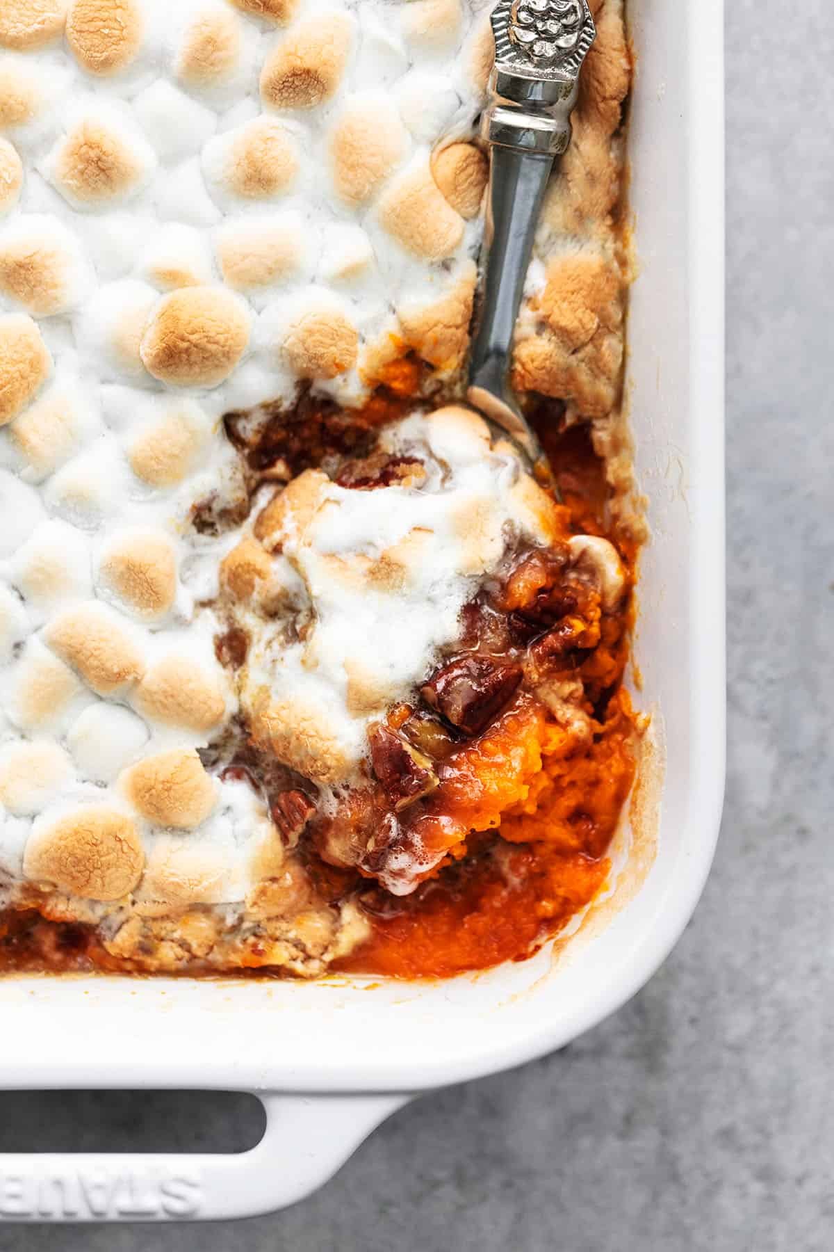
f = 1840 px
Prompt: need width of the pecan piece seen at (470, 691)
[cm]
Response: 1.3 centimeters

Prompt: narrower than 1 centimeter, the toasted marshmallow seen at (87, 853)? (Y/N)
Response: N

